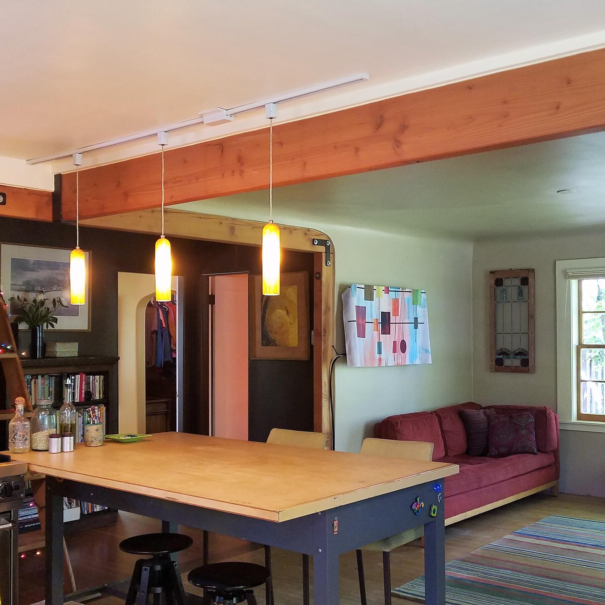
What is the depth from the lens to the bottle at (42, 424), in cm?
382.4
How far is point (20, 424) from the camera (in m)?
3.577
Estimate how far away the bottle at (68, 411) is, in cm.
378.2
